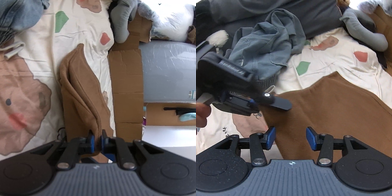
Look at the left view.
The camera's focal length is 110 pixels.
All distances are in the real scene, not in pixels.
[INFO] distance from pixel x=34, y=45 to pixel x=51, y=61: 2 in.
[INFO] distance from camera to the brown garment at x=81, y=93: 6 in.
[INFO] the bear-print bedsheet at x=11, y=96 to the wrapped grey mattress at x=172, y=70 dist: 33 in.
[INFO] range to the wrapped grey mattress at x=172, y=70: 24 in.
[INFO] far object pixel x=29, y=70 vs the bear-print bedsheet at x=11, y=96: Pixel x=29, y=70.
